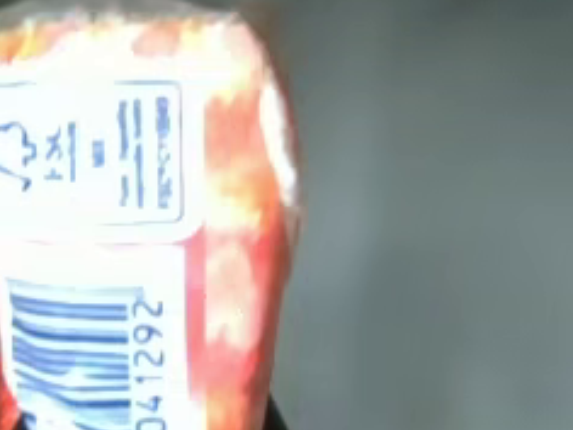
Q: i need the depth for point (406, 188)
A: Maybe 19.2 cm.
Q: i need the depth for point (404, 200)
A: Maybe 19.3 cm.
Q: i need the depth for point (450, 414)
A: Maybe 20.8 cm.
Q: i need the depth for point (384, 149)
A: Maybe 18.9 cm.
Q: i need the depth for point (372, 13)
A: Maybe 18.0 cm.
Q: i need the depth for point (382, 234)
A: Maybe 19.5 cm.
